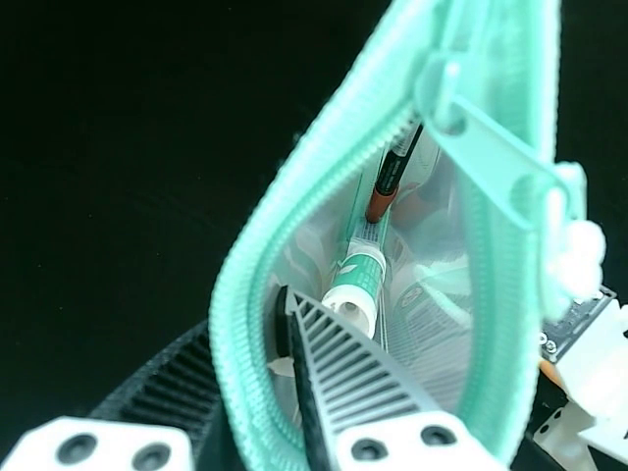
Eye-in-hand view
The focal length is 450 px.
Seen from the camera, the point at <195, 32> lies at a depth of 8.8in.
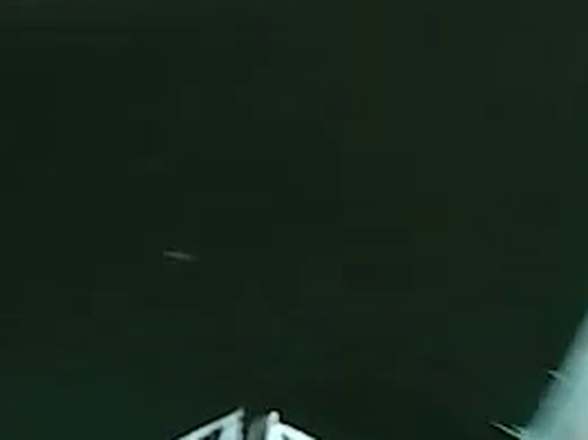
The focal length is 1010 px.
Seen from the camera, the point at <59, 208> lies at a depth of 15.5in.
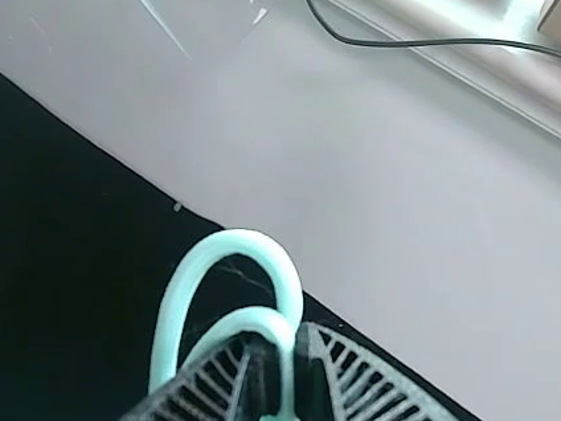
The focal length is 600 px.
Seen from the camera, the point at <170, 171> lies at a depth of 21.4in.
